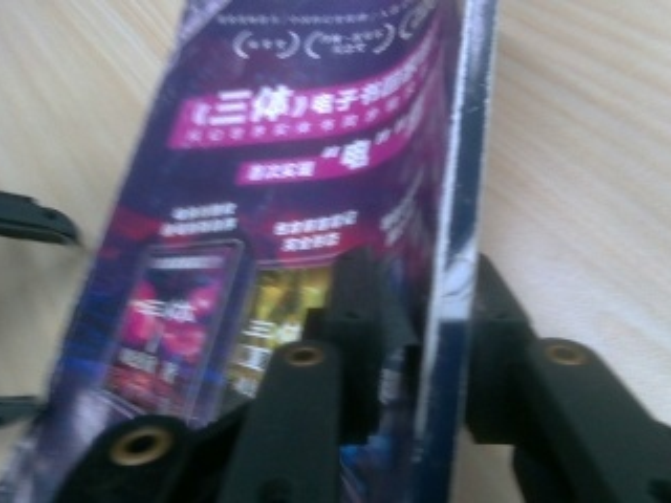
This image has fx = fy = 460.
Compute the depth of pixel column 133, row 317 in camera coordinates.
6.8 inches
depth of pixel column 116, row 453
2.3 inches
Find the distance between pixel column 240, row 239 and the camera.
6.7 inches
Need depth of pixel column 625, row 348 from the camera.
4.8 inches
What is the Euclidean distance between pixel column 133, row 317 and pixel column 133, row 269?
0.8 inches
Please tell me whether pixel column 575, row 147 or pixel column 594, row 340 is farther from the camera.
pixel column 575, row 147
Compute the depth of pixel column 133, row 269 in camera coordinates.
7.1 inches
